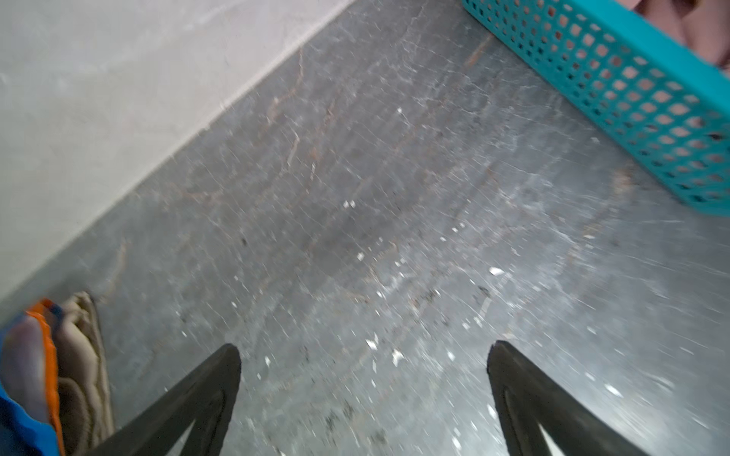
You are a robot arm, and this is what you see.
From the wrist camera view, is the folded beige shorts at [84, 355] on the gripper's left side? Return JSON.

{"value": true}

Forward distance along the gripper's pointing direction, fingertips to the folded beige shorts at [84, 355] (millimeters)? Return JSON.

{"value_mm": 156}

